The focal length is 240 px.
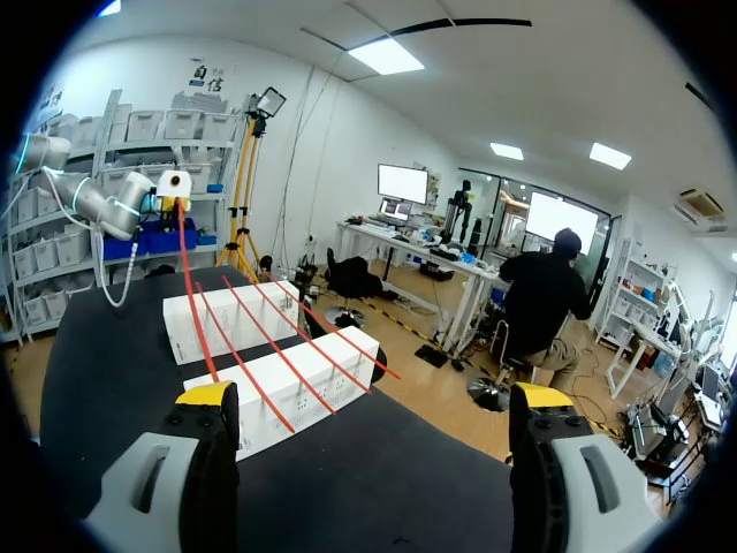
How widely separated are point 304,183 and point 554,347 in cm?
292.8

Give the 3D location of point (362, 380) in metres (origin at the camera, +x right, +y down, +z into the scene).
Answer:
(-0.020, 0.158, 0.366)

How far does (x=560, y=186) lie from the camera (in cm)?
395.9

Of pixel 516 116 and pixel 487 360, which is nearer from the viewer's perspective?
pixel 487 360

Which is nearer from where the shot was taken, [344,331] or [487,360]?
[344,331]

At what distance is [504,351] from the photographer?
49.97 inches

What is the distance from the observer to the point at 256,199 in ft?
7.476

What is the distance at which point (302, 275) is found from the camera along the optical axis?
252.8 centimetres

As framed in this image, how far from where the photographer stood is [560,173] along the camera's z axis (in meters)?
3.366

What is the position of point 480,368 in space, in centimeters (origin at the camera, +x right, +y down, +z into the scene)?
(88.4, 71.6, 179.5)

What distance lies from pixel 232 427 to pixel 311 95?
316.2 centimetres

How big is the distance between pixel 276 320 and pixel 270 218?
7.874ft

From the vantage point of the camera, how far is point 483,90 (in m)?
1.939

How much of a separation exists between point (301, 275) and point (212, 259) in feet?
3.159

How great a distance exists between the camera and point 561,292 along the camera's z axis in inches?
41.49

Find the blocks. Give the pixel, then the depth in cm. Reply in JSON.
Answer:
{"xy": [287, 380], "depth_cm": 25.3}

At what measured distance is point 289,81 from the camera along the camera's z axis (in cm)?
188.6

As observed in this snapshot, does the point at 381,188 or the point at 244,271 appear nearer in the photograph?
the point at 244,271
